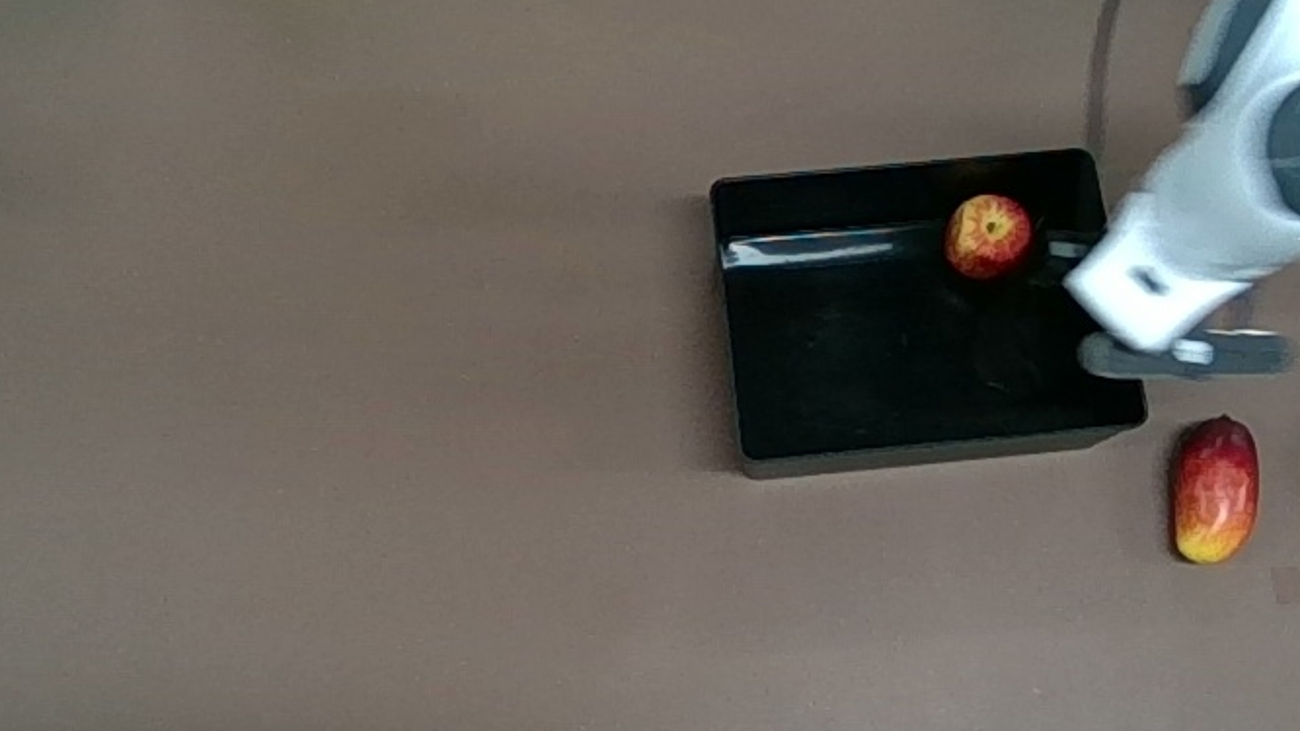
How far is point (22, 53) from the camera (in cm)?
120.8
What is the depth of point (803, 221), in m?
1.137
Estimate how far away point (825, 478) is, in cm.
107.0
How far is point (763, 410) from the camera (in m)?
1.091
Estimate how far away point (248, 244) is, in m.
1.143
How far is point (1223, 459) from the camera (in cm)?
104.7
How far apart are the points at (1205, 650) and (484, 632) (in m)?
0.584
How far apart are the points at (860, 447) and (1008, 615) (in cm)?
18.1
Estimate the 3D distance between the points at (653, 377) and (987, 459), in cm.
29.3
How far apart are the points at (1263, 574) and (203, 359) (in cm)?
91.5
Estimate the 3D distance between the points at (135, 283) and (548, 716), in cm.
53.0
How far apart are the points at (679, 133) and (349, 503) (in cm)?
44.5
